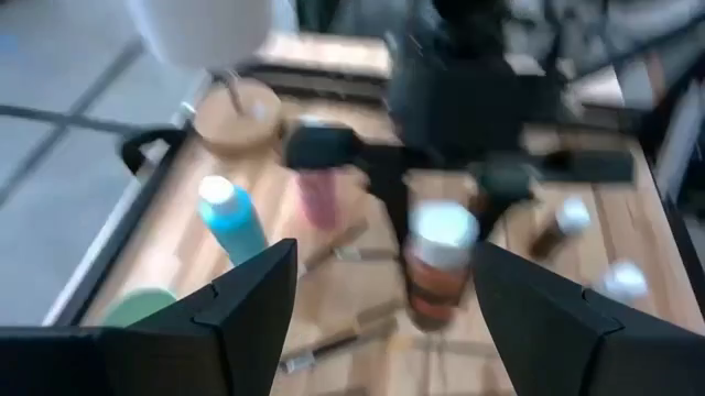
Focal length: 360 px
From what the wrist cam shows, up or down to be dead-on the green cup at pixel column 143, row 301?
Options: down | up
down
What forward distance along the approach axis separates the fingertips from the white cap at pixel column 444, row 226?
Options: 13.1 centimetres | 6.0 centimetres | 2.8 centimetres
6.0 centimetres
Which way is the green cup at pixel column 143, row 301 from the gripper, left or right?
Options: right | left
left
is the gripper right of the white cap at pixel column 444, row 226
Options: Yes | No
No
